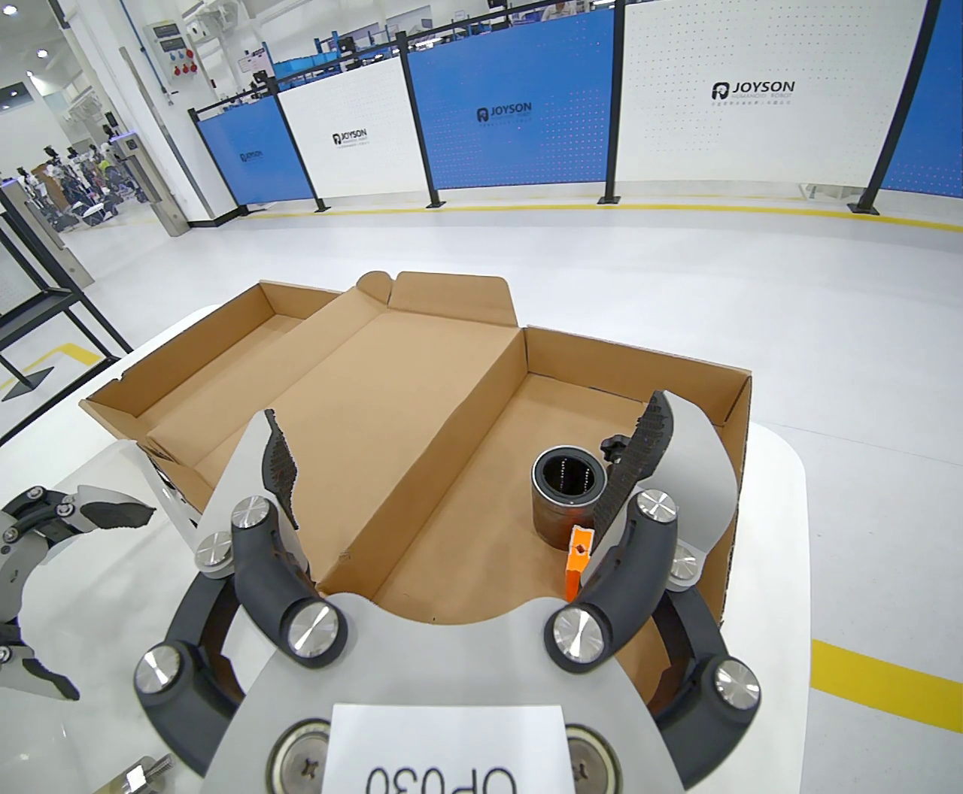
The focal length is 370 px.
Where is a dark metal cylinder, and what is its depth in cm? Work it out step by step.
Pixel: (566, 475)
Edge pixels: (547, 543), (578, 447)
Apparent span = sqrt((578 - 547)^2 + (543 - 447)^2) = 101 px
True span: about 7.9 cm
Distance from the camera = focal length * true span / apparent span = 370 * 7.9 / 101 = 28.9 cm
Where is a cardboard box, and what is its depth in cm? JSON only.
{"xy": [412, 398], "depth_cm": 35.4}
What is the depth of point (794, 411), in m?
1.037
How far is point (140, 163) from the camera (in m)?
3.759
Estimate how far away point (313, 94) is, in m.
2.853
